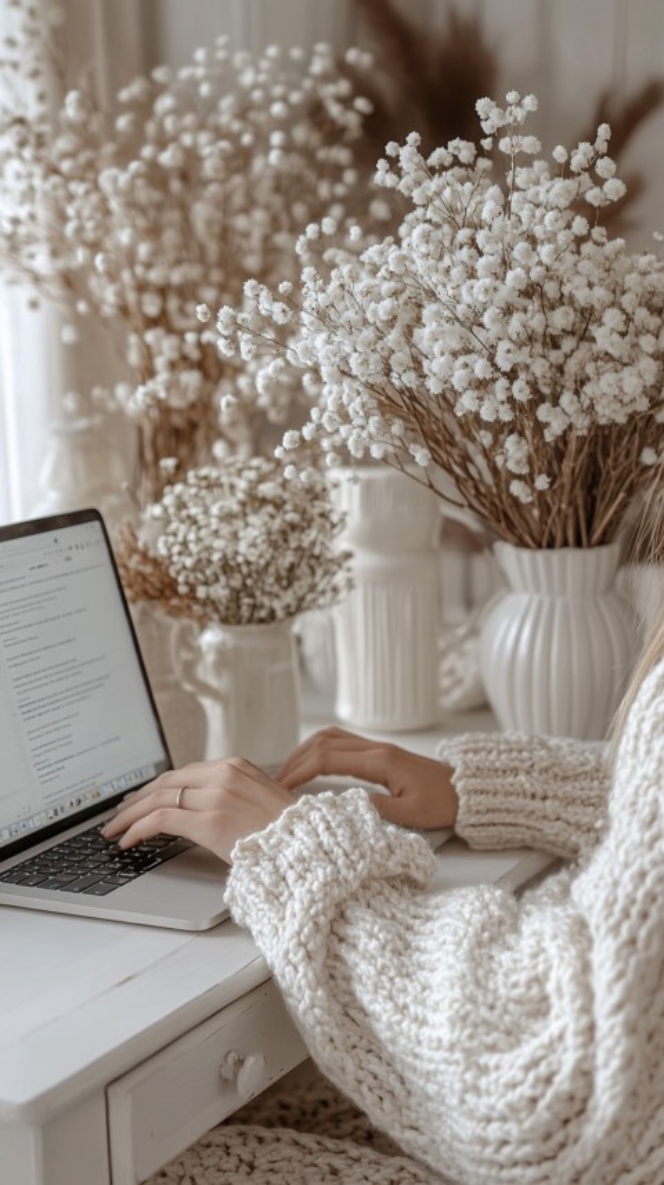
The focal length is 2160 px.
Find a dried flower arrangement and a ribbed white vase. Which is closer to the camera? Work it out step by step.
Dried flower arrangement: at (237, 545), depth ≈ 181.2 cm
Ribbed white vase: at (388, 604), depth ≈ 205.1 cm
Compare the depths: 181.2 < 205.1
Closer to the camera: dried flower arrangement
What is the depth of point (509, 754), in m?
1.71
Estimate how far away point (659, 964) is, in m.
1.35
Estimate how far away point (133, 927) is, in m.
1.52
